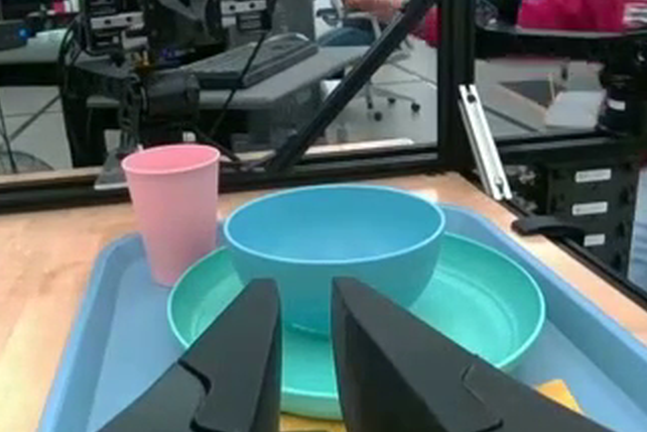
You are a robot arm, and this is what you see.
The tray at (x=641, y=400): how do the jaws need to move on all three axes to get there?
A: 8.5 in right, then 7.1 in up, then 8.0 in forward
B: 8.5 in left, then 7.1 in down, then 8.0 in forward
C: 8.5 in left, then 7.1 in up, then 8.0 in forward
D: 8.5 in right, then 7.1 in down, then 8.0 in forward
D
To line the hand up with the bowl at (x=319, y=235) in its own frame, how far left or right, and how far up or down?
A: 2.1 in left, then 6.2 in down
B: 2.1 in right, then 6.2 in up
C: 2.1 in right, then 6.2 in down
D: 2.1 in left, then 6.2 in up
C
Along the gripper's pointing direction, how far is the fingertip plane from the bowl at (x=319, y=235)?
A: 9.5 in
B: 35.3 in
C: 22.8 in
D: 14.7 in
D
